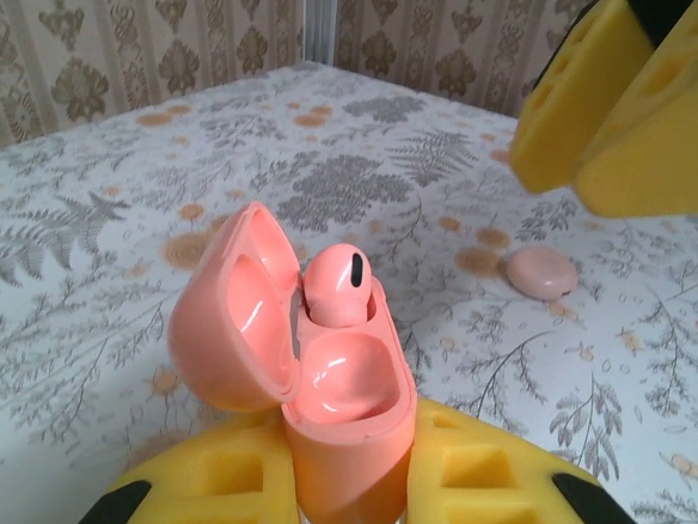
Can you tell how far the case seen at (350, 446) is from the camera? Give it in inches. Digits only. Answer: 2.5
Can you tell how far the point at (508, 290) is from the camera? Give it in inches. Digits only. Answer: 13.5
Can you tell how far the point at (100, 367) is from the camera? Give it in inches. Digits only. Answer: 10.2
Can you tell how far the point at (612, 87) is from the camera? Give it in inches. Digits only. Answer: 5.8
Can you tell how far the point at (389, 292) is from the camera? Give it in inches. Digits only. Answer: 13.0
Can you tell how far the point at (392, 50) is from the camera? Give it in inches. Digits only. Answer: 30.0
